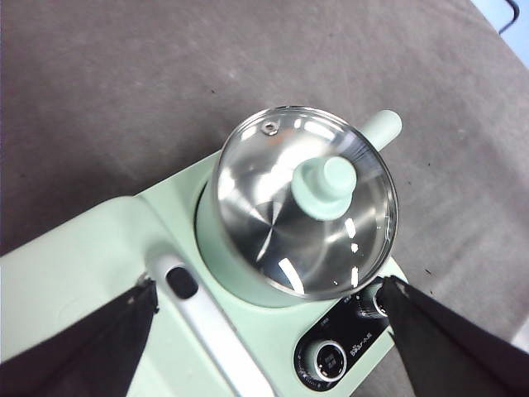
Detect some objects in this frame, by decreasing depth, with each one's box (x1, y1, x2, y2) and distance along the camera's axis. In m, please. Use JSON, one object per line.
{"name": "green pot with lid", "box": [196, 107, 402, 307], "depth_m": 0.272}
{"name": "mint green electric cooker", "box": [0, 107, 404, 397], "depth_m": 0.271}

